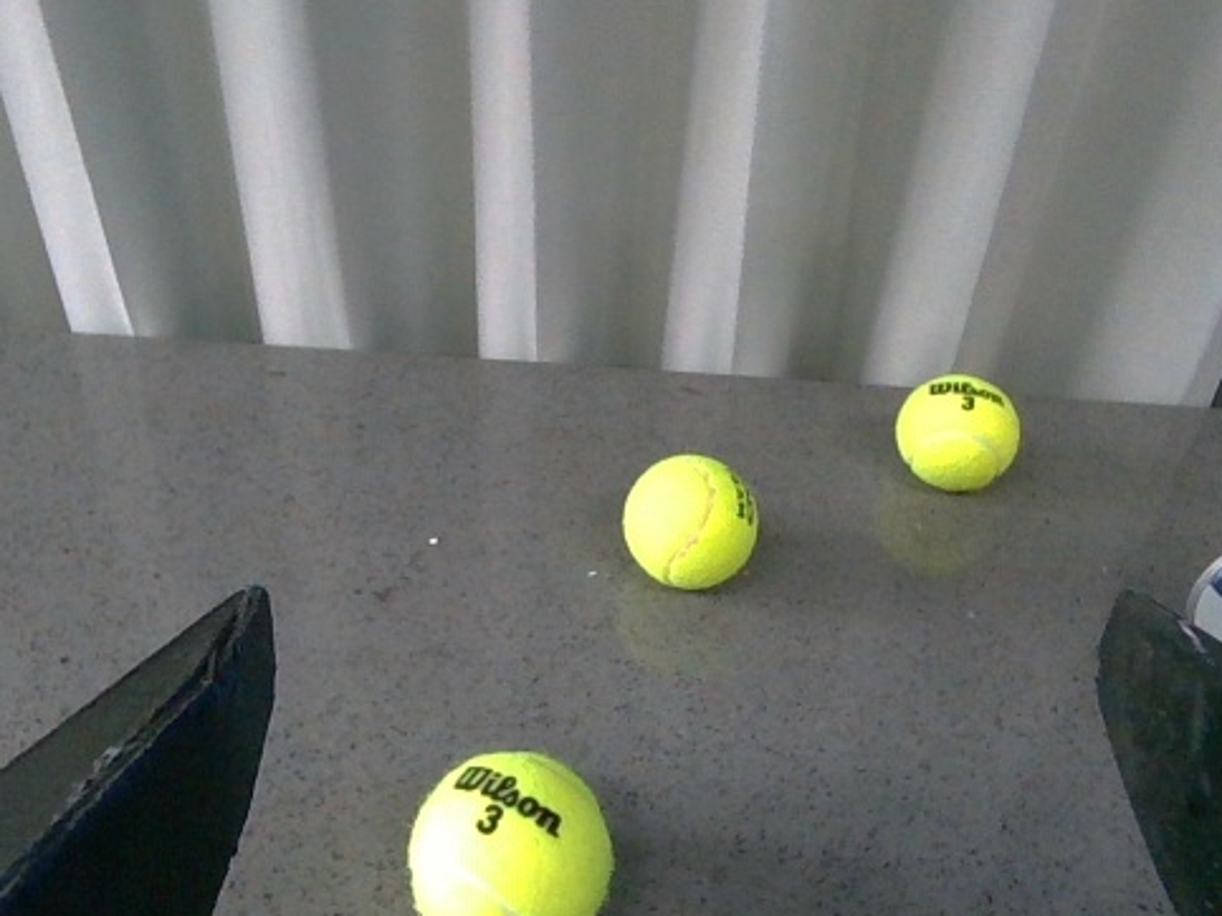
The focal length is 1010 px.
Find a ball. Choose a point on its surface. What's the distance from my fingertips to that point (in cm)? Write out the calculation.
Where the fingertips would meet: at (674, 632), depth ≈ 10.2 cm
Ball: at (512, 859), depth ≈ 31.4 cm
Ahead = object depth - fingertip depth = 31.4 - 10.2 = 21.2 cm
Right of the fingertips ≈ -3.2 cm
Down from the fingertips ≈ 11.5 cm
Total distance = √(ahead² + right² + down²) = √(21.2² + (-3.2)² + 11.5²) = 24.3 cm
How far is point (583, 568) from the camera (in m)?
0.522
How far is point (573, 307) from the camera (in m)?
0.691
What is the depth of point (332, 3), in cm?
58.8
